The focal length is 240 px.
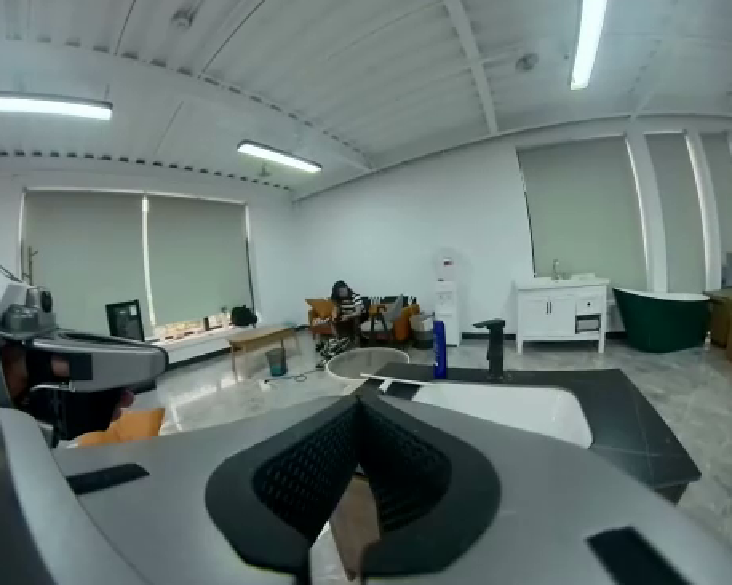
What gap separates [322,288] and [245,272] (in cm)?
136.3

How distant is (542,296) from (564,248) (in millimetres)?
790

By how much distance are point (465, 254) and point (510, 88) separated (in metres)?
1.980

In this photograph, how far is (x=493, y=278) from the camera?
2818 millimetres

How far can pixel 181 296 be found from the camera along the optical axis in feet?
9.567

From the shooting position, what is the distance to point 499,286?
109.71 inches

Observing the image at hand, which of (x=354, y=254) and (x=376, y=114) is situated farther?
(x=354, y=254)

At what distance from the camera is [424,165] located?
3.059 metres

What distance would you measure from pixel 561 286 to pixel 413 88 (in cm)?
244.0

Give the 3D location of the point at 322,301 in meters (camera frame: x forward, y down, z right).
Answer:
(3.611, 0.137, -0.665)

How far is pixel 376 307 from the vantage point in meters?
3.248

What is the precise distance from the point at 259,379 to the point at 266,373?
7.19 inches

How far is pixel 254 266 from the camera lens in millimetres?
3772

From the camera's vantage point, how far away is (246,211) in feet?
11.915

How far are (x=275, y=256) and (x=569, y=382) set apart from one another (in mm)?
4239

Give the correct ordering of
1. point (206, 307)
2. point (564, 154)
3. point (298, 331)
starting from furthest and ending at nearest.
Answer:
point (298, 331) → point (206, 307) → point (564, 154)

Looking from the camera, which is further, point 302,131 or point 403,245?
point 403,245

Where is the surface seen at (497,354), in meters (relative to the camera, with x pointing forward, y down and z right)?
(0.629, 0.178, 0.373)

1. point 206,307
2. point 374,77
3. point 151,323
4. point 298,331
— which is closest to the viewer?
point 374,77

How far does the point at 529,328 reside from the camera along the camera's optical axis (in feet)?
7.451

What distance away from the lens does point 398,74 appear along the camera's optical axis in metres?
1.610

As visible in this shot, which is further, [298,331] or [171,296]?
[298,331]

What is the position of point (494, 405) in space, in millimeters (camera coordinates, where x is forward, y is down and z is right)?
(565, 300, 337)
